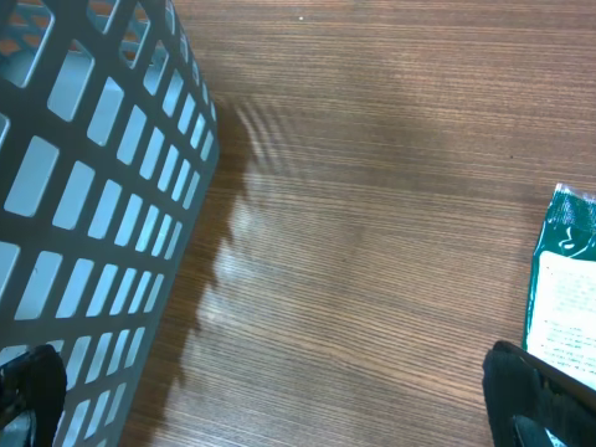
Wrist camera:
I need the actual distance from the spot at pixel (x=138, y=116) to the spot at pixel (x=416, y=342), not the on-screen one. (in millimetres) 224
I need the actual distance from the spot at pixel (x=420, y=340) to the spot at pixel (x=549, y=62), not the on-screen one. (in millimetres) 229
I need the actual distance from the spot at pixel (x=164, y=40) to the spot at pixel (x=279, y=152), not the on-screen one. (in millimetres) 145
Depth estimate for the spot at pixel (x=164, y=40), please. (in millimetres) 196
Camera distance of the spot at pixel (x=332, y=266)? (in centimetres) 29.9
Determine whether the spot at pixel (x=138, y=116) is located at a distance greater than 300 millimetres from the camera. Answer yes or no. no
